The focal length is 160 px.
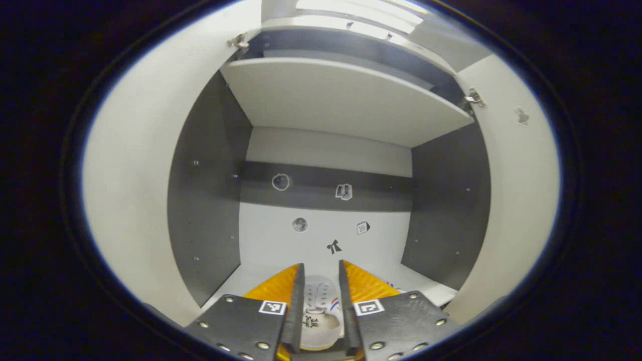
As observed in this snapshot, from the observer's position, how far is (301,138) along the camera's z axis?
47.6cm

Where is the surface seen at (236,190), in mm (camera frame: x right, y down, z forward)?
(-227, 24, 398)

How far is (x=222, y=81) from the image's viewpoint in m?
0.199

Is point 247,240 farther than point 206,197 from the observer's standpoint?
Yes

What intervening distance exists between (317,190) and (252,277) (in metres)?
0.360

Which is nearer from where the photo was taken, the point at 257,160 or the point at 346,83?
the point at 346,83

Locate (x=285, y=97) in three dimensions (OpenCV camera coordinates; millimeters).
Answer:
(-74, -211, 300)

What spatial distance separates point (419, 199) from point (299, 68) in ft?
1.691

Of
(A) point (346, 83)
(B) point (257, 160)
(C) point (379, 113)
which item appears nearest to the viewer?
(A) point (346, 83)

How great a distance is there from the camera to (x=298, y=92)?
27.9 cm

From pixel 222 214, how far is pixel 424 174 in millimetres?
581

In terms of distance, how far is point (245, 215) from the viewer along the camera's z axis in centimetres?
43.3

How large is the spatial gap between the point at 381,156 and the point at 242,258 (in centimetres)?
60.0

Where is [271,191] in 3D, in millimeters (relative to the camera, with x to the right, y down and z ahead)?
(-141, 30, 452)

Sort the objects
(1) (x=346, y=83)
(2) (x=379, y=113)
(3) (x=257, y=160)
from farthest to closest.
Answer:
1. (3) (x=257, y=160)
2. (2) (x=379, y=113)
3. (1) (x=346, y=83)

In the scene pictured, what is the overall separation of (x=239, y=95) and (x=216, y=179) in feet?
0.710

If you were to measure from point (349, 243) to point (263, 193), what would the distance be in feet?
1.062

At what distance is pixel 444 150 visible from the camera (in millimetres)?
347

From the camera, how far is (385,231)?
1.615ft

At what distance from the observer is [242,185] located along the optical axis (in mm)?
432

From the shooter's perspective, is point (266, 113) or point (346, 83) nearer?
point (346, 83)

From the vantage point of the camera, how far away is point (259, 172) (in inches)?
17.50

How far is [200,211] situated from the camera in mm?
218
